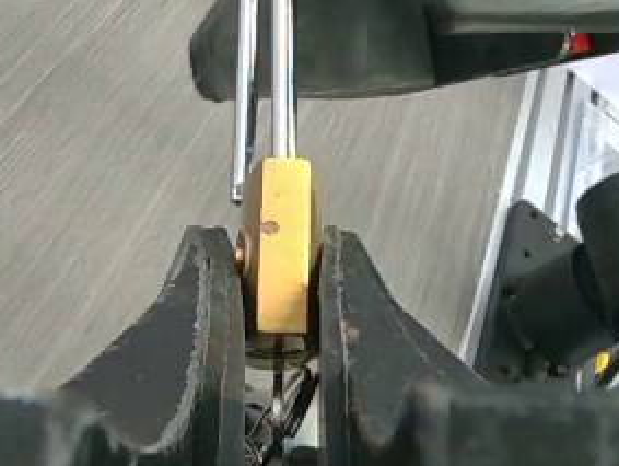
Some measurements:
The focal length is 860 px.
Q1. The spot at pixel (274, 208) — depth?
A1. approximately 12.9 cm

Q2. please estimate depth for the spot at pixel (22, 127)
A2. approximately 42.2 cm

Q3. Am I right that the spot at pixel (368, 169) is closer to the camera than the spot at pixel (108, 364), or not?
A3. nope

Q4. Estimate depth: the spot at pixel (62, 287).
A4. approximately 39.5 cm

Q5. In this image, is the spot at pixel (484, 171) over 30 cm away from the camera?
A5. yep

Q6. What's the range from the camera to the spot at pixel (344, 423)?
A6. approximately 8.0 cm

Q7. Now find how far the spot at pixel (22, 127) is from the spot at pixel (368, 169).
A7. approximately 22.5 cm

